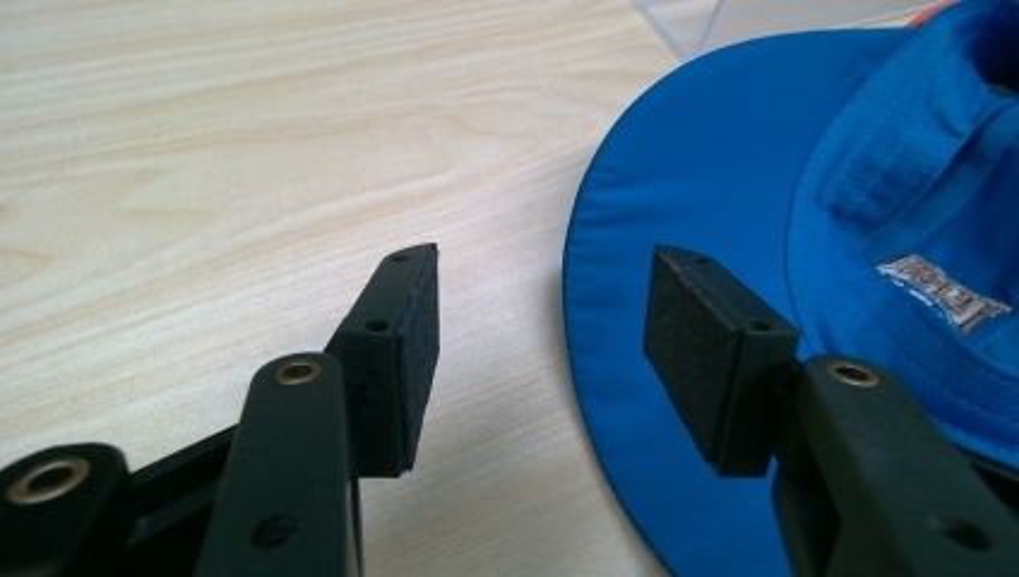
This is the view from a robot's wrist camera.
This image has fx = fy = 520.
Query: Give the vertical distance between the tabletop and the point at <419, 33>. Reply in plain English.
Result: Relative to the tabletop, the height of the point at <419, 33> is 0.0cm.
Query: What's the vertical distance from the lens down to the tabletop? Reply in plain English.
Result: The camera is 13.0cm above the tabletop.
